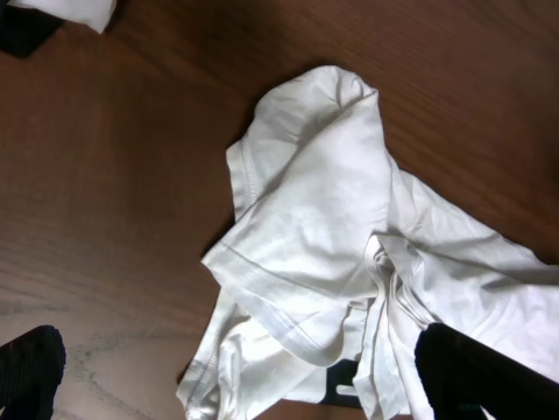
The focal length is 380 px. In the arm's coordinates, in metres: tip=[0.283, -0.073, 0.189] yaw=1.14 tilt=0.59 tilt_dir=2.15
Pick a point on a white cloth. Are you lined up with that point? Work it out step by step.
White cloth: at (353, 260)
Going straight down, the gripper lands at: (150, 265)
Error right in the picture ≈ 0.164 m
Error up in the picture ≈ 0.003 m
Picture right, in the arm's axes = (cos(yaw), sin(yaw)) = (cos(1.14), sin(1.14)) = (0.418, 0.909)
Picture up, in the arm's axes = (-sin(yaw), cos(yaw)) = (-0.909, 0.418)
Move = error right × picture right + error up × picture up = 0.164 × (0.418, 0.909) + 0.003 × (-0.909, 0.418) = (0.066, 0.150) m
New position = tip + move = (0.283, -0.073) + (0.066, 0.150) = (0.349, 0.077) m
Distance to move = √(0.066² + 0.150²) = 0.164 m
Lined up (within 0.02 m)? 0.164 ≥ 0.02, so no
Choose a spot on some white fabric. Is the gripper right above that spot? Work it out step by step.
White fabric: at (92, 16)
Going straight down, the gripper lands at: (150, 265)
Error right in the picture ≈ -0.044 m
Error up in the picture ≈ 0.163 m
Picture right, in the arm's axes = (cos(yaw), sin(yaw)) = (cos(1.14), sin(1.14)) = (0.418, 0.909)
Picture up, in the arm's axes = (-sin(yaw), cos(yaw)) = (-0.909, 0.418)
Move = error right × picture right + error up × picture up = -0.044 × (0.418, 0.909) + 0.163 × (-0.909, 0.418) = (-0.167, 0.028) m
New position = tip + move = (0.283, -0.073) + (-0.167, 0.028) = (0.116, -0.045) m
Distance to move = √((-0.167)² + 0.028²) = 0.169 m
Lined up (within 0.02 m)? 0.169 ≥ 0.02, so no
